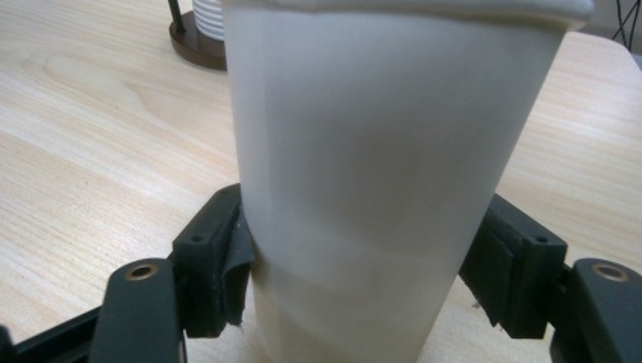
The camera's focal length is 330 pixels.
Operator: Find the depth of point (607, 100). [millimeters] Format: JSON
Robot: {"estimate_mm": 255}
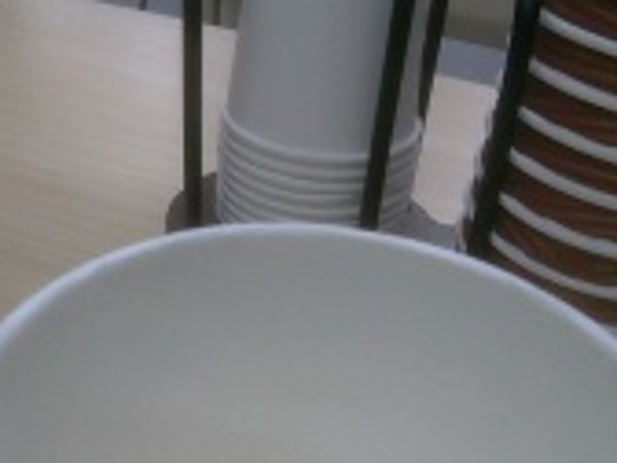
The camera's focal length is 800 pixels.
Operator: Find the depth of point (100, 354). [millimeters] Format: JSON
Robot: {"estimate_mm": 94}
